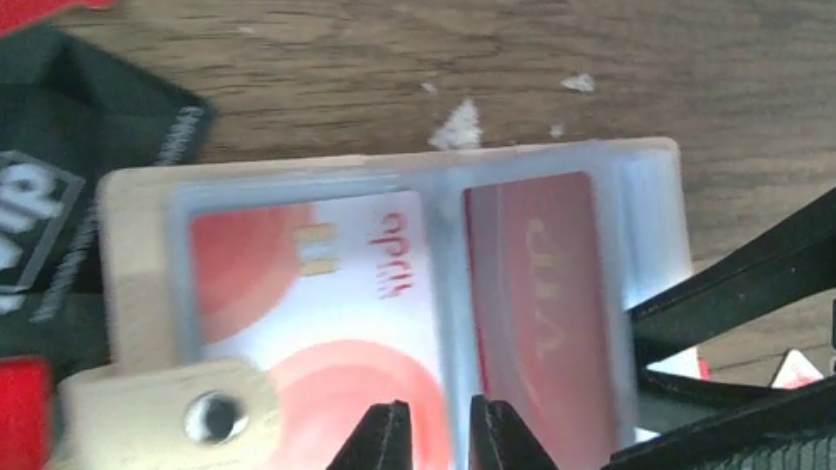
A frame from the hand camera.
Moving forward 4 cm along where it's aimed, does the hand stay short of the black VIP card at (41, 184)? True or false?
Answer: True.
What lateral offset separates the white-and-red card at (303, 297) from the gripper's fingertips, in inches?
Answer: Just about 1.2 in to the left.
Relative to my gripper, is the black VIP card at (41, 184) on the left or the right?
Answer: Left for the black VIP card at (41, 184).
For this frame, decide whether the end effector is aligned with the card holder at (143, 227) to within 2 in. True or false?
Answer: False.
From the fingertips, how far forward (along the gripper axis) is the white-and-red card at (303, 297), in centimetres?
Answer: 5.2 cm more.
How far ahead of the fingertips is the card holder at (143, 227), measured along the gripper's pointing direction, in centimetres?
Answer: 5.4 cm along the approach axis.
